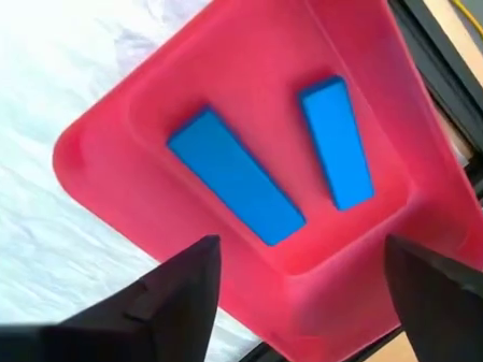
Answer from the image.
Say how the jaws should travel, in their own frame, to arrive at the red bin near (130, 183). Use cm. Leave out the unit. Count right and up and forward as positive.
[-7.6, +0.3, +6.0]
